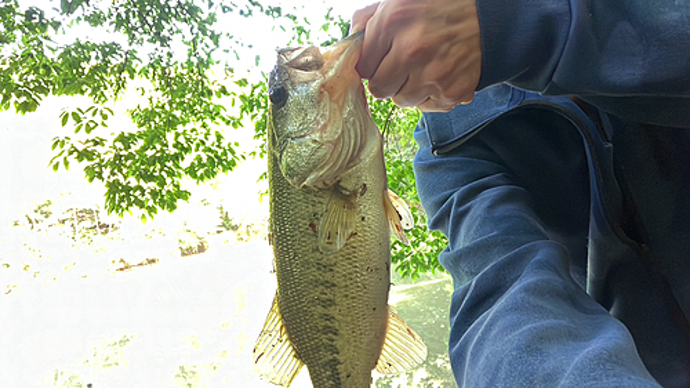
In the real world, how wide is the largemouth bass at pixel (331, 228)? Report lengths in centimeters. 12.6 cm
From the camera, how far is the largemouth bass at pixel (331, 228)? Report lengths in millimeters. 489 mm
